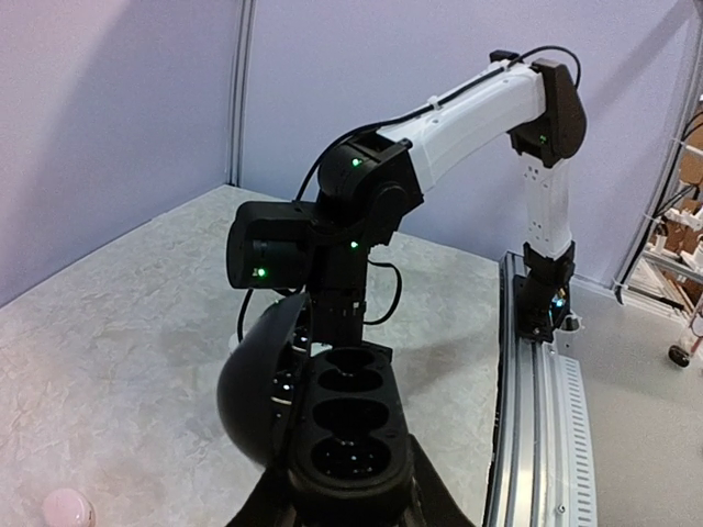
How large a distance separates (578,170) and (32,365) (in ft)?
3.279

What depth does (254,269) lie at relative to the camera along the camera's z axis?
0.276m

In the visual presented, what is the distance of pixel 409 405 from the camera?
1.362 feet

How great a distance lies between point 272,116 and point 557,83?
720 mm

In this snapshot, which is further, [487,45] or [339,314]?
[487,45]

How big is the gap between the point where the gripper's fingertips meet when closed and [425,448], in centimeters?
32.3

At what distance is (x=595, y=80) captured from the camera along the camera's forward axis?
22.97 inches

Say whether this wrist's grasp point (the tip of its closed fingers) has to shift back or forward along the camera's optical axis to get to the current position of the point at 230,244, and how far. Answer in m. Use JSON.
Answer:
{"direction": "forward", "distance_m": 0.215}

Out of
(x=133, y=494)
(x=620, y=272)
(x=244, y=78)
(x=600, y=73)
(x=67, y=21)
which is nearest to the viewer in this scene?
(x=133, y=494)

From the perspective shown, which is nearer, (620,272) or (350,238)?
(350,238)

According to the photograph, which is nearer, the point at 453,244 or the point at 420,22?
the point at 420,22

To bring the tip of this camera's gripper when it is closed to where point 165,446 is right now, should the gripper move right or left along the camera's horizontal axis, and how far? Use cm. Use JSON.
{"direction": "left", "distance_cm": 18.5}

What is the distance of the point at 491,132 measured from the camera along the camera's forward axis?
325 mm

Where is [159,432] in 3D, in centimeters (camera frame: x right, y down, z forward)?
(-19.6, 18.1, 32.7)

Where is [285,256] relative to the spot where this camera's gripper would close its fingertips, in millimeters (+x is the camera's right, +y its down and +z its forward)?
(-50, -54, 195)

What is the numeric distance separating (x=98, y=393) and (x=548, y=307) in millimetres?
682

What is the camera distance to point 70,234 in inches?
21.11

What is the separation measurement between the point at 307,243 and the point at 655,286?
41.04 inches

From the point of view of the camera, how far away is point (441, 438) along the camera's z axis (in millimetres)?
377

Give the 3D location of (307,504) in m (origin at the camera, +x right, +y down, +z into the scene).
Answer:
(-0.007, 0.044, 0.056)

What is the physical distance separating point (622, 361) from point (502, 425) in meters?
0.315

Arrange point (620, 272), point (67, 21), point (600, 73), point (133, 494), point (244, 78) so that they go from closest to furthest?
point (133, 494) < point (67, 21) < point (600, 73) < point (620, 272) < point (244, 78)

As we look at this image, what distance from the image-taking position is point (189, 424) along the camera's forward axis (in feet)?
1.129

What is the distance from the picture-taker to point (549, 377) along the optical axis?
478 mm

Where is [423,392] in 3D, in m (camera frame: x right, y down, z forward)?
(0.092, 0.165, 0.435)

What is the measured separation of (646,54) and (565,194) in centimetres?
45.7

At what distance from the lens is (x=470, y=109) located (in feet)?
1.004
